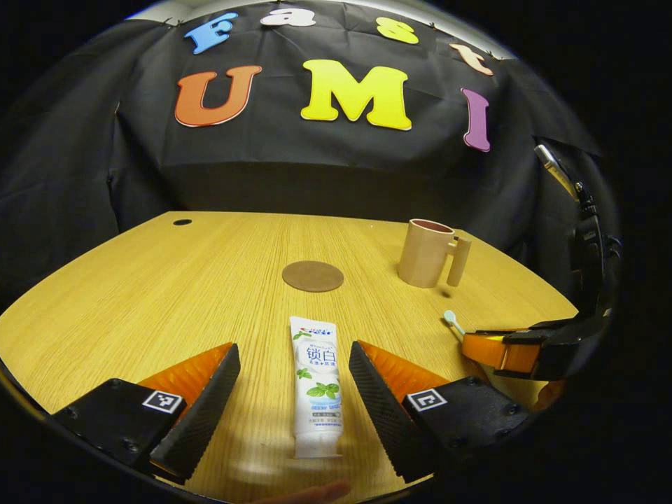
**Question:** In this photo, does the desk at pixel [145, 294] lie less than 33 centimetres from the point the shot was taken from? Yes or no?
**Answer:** Yes

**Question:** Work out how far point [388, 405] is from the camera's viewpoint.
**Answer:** 7.8 centimetres

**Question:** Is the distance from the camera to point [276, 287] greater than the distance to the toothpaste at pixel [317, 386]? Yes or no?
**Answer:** Yes

